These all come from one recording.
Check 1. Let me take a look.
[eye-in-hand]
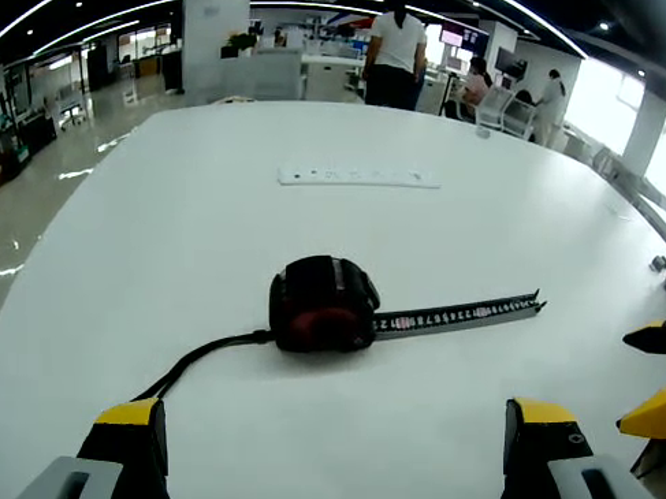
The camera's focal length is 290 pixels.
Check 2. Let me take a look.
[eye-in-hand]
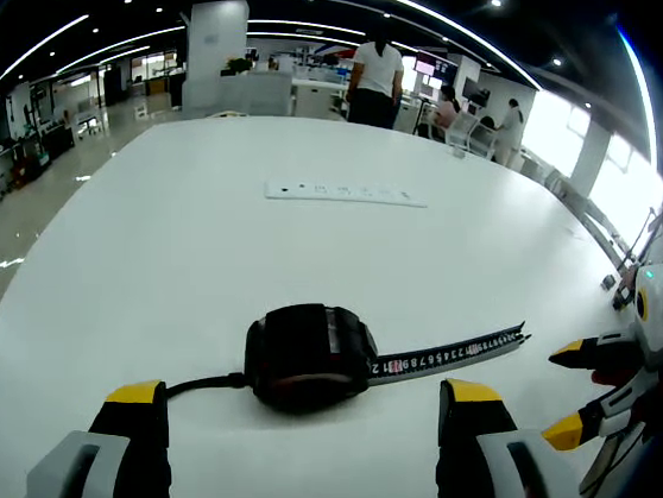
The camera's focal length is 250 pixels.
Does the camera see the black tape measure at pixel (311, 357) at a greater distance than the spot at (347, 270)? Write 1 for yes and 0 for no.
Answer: 0
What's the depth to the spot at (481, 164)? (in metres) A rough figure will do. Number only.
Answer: 0.93
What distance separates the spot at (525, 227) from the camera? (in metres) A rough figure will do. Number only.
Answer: 0.54
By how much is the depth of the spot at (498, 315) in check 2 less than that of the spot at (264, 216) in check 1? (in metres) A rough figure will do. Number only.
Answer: 0.11
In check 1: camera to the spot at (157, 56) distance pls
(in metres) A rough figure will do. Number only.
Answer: 3.78
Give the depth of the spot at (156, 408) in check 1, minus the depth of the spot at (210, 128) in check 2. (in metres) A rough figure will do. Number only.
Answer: -0.56
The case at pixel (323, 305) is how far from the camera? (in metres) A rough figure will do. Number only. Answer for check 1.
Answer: 0.20
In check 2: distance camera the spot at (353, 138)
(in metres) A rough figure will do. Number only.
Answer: 0.73
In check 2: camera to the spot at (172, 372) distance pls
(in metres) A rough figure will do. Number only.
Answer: 0.16
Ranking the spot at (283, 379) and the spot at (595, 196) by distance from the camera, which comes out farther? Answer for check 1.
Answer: spot at (595, 196)
